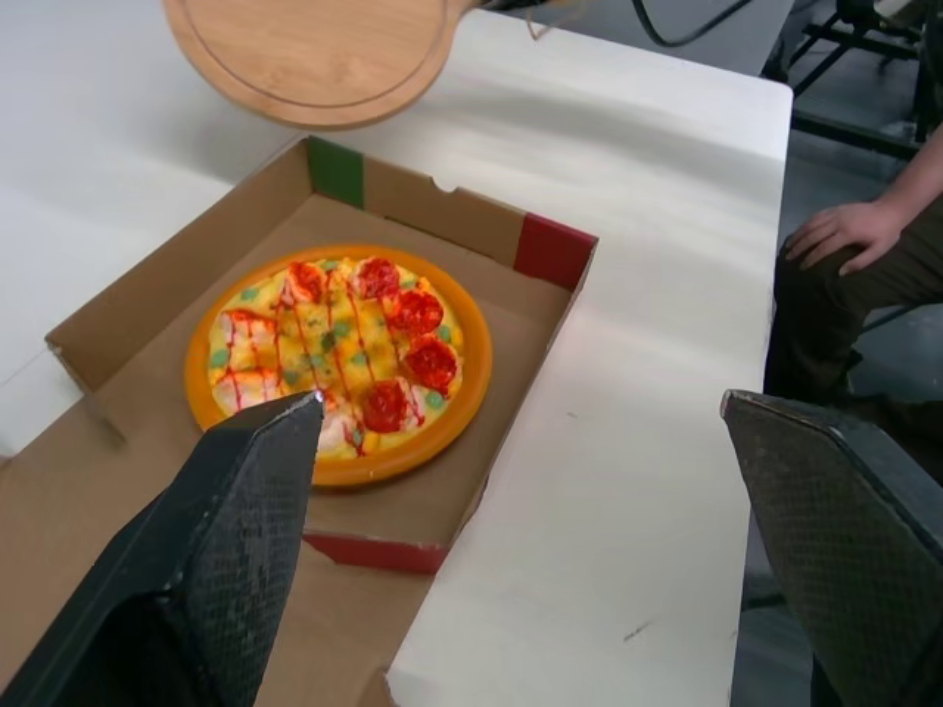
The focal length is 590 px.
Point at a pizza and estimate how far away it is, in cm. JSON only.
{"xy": [361, 332], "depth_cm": 32.8}
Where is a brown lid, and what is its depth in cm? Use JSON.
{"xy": [321, 65], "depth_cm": 37.6}
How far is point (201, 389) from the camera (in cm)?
29.4
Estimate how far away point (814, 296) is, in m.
1.002
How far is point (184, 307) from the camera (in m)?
0.346
